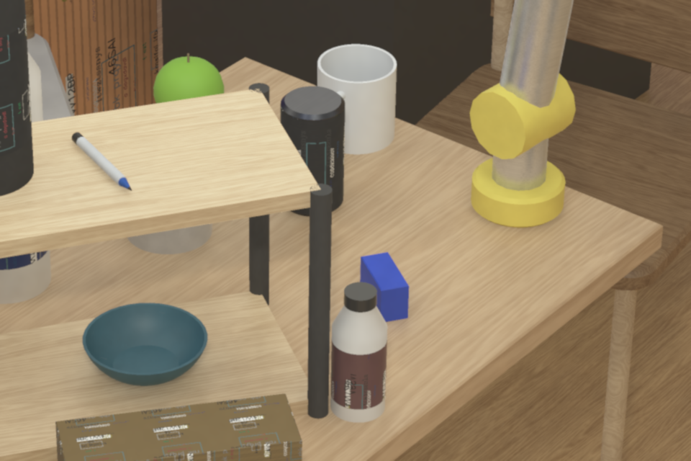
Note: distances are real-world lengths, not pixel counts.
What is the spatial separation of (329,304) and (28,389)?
0.977 ft

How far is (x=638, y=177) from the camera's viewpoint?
11.903 ft

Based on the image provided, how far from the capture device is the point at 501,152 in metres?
2.73

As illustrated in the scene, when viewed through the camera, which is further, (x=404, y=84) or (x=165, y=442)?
(x=404, y=84)

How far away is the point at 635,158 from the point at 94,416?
1471 millimetres

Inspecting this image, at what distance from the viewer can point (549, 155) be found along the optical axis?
3.67m

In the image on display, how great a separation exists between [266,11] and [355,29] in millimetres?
174

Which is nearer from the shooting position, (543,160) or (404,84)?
(543,160)

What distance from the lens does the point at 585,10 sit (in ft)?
12.32

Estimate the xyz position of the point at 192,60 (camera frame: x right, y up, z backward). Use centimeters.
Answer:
(-16.5, 18.3, -290.2)

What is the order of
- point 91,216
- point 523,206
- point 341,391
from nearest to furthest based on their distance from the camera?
point 91,216 → point 341,391 → point 523,206

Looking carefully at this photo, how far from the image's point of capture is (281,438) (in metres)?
2.34

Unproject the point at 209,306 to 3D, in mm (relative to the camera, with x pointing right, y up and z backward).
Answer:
(-132, -74, -2605)

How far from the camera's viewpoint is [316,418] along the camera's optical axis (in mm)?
2484

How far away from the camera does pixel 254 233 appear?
2585 millimetres

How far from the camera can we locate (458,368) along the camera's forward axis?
2.55 m

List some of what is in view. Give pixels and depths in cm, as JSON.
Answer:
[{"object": "bottle", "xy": [358, 356], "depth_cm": 243.9}, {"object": "pen", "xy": [101, 160], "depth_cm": 237.8}]

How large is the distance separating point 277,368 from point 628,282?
1.01 meters
